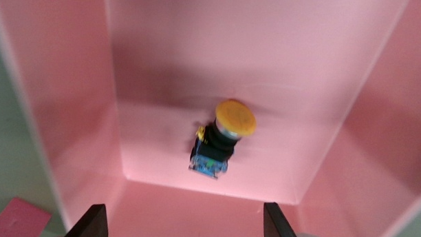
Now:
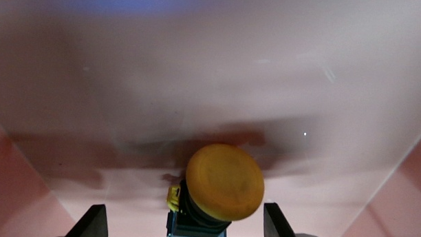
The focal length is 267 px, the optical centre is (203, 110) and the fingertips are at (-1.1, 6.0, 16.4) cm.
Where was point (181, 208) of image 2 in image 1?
[205, 137]
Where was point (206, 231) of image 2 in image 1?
[218, 153]
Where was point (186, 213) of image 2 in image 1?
[207, 141]
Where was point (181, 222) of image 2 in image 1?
[204, 145]
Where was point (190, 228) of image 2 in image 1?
[209, 149]
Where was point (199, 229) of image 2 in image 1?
[214, 151]
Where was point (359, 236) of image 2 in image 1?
[316, 198]
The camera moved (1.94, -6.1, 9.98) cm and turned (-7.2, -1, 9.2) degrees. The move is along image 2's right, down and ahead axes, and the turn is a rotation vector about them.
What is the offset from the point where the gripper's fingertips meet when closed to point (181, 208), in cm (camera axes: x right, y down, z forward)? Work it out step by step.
Match in image 1: (205, 137)
Lens distortion: small
Corrected for the turn = (205, 137) rotated by (7.2, 1, -9.2) degrees = (211, 102)
Disparity in y = 102 − 208 = -106 px
Pixels from centre = 102 − 110 = -8 px
Depth = (focal length × move down − pixels from centre × move ahead) / disparity = (267 × (-6.1) − (-8) × 9.98) / (-106) = (-1628.7 − (-79.84)) / (-106) = -1548.86 / (-106) = 14.6 cm
Right of the camera = (x − centre x) × depth / focal length = (181 − 203) × 14.6 / 267 = -1.2 cm
Down from the camera = (y − centre y) × depth / focal length = (208 − 110) × 14.6 / 267 = 5.4 cm
Offset = (right, down, depth) − fingertips = (-1.2, 5.4, 14.6) − (-1.1, 6.0, 16.4) = (-0.1, -0.6, -1.8) cm
Would closing now pinch that exact spot? yes
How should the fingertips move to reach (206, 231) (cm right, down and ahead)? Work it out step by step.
Match in image 1: (218, 153)
Lens distortion: small
Corrected for the turn = (218, 153) rotated by (7.2, 1, -9.2) degrees = (226, 116)
Disparity in y = 116 − 231 = -115 px
Pixels from centre = 116 − 110 = 6 px
Depth = (focal length × move down − pixels from centre × move ahead) / disparity = (267 × (-6.1) − 6 × 9.98) / (-115) = (-1628.7 − 59.88) / (-115) = -1688.58 / (-115) = 14.7 cm
Right of the camera = (x − centre x) × depth / focal length = (206 − 203) × 14.7 / 267 = 0.2 cm
Down from the camera = (y − centre y) × depth / focal length = (231 − 110) × 14.7 / 267 = 6.7 cm
Offset = (right, down, depth) − fingertips = (0.2, 6.7, 14.7) − (-1.1, 6.0, 16.4) = (1.3, 0.7, -1.7) cm
Would closing now pinch that exact spot? yes
